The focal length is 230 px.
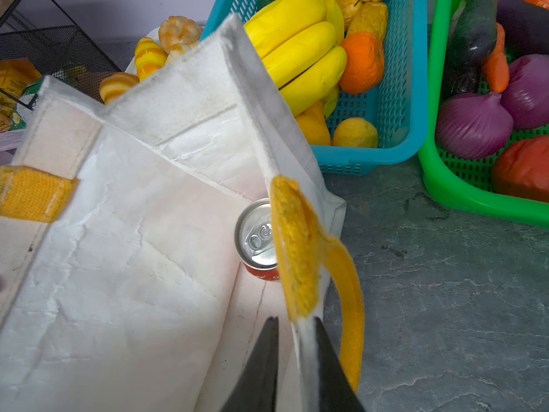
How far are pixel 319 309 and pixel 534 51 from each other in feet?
1.294

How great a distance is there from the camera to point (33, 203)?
0.488 feet

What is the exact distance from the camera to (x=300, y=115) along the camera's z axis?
0.866 ft

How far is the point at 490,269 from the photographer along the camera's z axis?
230 millimetres

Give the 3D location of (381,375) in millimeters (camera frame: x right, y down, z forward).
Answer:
(108, 158, 228)

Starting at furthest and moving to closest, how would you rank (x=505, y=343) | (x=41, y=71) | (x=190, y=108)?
(x=41, y=71) > (x=505, y=343) > (x=190, y=108)

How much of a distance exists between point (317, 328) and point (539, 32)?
0.406 metres

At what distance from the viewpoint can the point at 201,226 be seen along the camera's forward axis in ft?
0.788

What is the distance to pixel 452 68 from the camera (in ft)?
0.838

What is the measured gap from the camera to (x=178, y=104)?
0.380 ft

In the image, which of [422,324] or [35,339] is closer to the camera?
[35,339]

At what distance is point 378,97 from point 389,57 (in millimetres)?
46

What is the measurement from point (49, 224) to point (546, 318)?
0.417m

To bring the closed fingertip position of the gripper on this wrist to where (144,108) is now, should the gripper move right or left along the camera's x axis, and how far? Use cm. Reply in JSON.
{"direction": "left", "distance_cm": 7.1}

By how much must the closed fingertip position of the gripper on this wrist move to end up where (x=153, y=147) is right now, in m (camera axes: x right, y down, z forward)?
(-0.084, -0.083, 0.059)

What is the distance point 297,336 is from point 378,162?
158 mm

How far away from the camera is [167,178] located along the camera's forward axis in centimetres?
18.6

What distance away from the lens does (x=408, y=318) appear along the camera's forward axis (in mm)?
237

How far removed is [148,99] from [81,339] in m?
0.172

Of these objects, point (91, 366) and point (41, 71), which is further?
point (41, 71)

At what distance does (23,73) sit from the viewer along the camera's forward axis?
47.8cm

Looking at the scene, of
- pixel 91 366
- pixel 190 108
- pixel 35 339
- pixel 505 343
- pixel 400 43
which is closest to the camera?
pixel 190 108

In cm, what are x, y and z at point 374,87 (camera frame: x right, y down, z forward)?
(14.4, -16.0, 31.8)

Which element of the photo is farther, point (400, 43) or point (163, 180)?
point (400, 43)

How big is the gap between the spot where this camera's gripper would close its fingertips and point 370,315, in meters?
0.191

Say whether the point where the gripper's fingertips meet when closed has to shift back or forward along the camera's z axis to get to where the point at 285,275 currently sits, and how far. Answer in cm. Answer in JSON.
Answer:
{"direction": "back", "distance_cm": 2.0}

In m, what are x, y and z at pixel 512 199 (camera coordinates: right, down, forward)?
(0.181, -0.004, 0.162)
